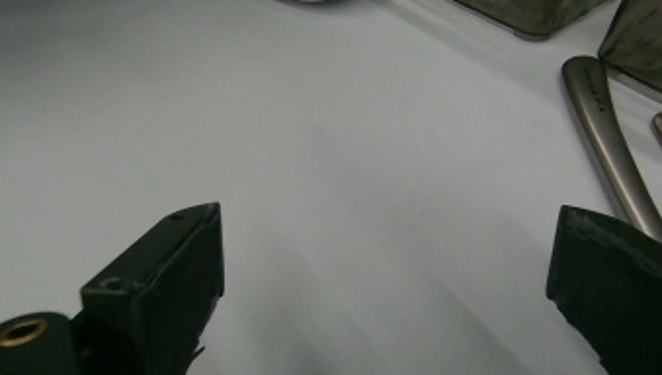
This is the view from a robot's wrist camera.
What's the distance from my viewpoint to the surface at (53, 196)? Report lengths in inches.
Looks like 6.4 inches.
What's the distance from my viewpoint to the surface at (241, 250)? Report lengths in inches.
Looks like 5.5 inches.
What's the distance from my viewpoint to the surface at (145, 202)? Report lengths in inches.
Looks like 6.2 inches.
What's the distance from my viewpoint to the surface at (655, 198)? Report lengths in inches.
Looks like 5.5 inches.
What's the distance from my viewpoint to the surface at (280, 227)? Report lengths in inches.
Looks like 5.7 inches.
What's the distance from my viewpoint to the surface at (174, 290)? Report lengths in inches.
Looks like 2.7 inches.
